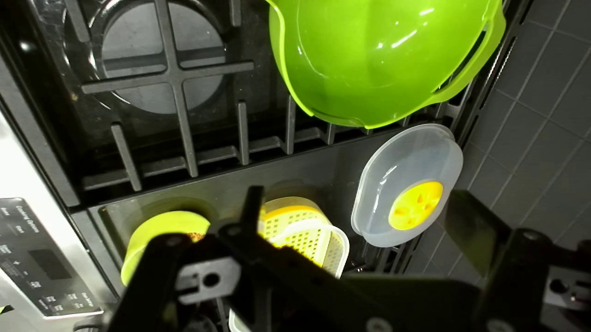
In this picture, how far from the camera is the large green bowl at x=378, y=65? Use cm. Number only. 34.0
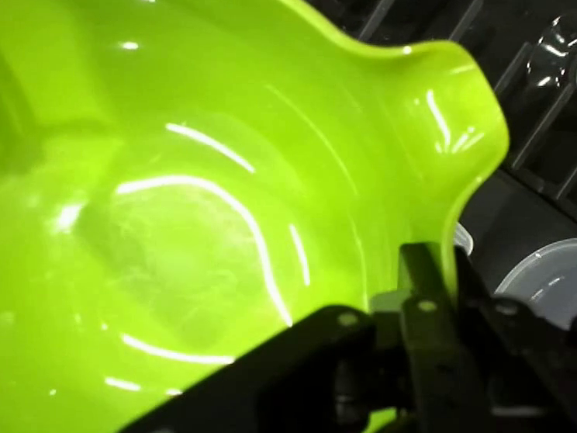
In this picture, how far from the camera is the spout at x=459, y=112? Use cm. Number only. 17.1
